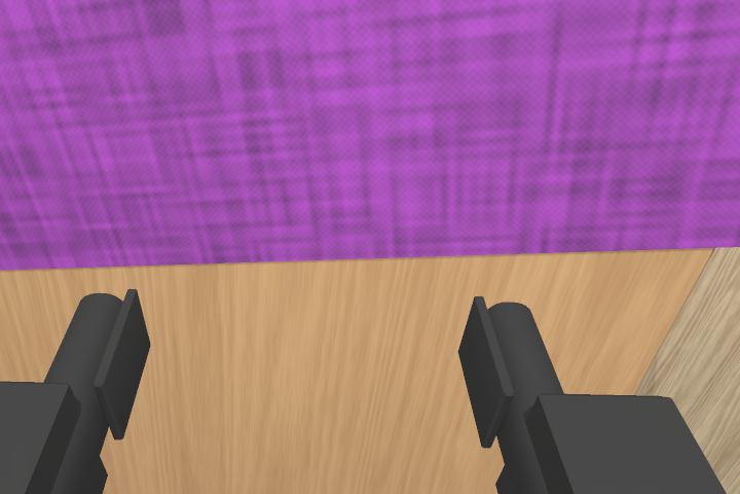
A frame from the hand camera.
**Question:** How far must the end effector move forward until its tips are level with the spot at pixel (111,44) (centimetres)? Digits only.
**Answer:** 8.8

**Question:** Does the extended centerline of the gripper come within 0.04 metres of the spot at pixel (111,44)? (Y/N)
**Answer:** N

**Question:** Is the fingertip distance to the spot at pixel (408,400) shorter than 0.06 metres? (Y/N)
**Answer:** N

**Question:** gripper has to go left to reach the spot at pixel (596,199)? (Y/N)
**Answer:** N

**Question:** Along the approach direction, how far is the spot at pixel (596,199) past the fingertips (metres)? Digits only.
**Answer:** 0.063

